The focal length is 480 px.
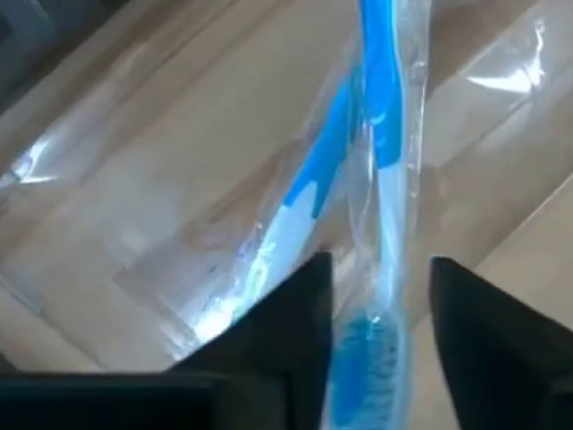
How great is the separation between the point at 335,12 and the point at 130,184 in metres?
0.092

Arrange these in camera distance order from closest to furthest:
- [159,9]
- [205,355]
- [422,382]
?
1. [205,355]
2. [159,9]
3. [422,382]

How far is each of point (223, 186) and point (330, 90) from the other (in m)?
0.050

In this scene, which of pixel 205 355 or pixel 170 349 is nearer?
pixel 205 355

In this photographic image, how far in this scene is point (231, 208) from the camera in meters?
0.171

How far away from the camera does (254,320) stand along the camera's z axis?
0.076 metres

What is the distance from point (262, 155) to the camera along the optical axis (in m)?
0.168

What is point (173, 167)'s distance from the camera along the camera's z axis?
0.169 meters

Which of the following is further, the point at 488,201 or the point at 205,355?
the point at 488,201

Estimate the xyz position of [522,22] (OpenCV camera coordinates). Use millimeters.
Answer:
(84, -69, 160)

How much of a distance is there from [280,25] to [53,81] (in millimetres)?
77

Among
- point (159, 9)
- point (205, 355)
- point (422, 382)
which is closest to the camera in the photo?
point (205, 355)

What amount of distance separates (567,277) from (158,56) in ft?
0.561

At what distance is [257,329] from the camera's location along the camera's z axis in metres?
0.073

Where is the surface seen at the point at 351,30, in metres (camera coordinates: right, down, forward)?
(0.022, -0.063, 0.160)

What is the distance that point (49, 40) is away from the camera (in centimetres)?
15.7

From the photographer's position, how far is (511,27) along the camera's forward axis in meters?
0.160

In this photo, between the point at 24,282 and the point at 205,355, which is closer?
the point at 205,355

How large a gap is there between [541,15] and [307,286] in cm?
14.1

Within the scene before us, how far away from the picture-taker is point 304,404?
0.071m

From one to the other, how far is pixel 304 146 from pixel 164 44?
0.188 ft

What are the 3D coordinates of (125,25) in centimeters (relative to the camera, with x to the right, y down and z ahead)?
(-5.3, -6.3, 16.2)

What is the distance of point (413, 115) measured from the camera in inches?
6.49
